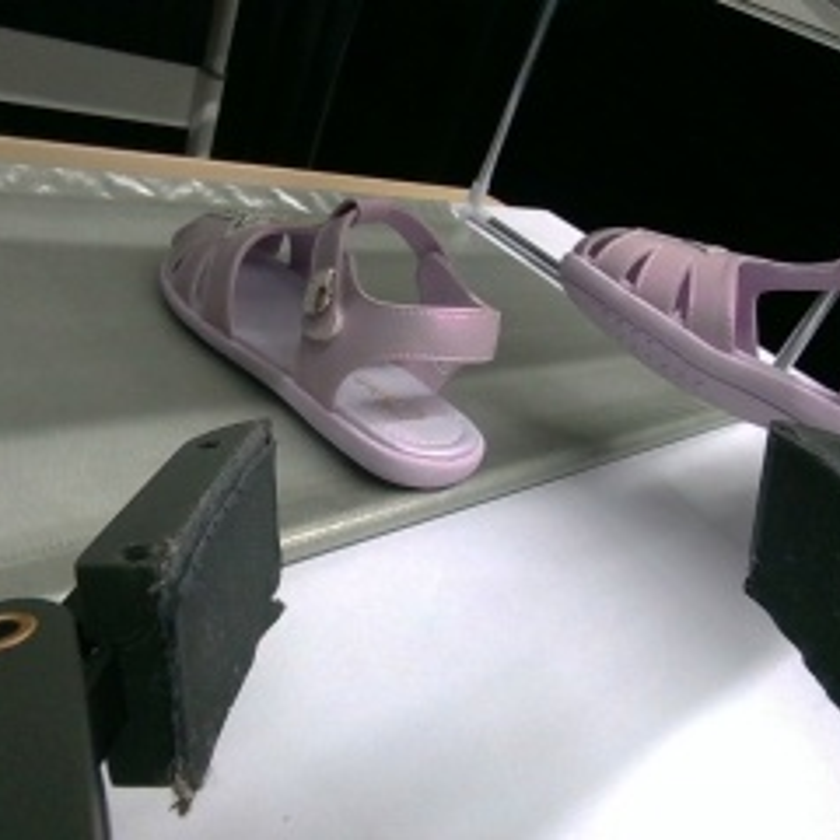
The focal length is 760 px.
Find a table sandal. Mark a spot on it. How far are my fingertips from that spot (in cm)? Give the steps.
Where the fingertips would meet: at (516, 471), depth ≈ 11.4 cm
Table sandal: at (355, 358), depth ≈ 24.6 cm
Forward = object depth - fingertip depth = 24.6 - 11.4 = 13.2 cm
Right of the fingertips ≈ -4.1 cm
Down from the fingertips ≈ -2.8 cm
Straight-line distance = √(forward² + right² + down²) = √(13.2² + (-4.1)² + (-2.8)²) = 14.1 cm
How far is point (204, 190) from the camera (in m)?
0.42
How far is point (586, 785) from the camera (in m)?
0.20
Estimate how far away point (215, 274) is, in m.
0.29
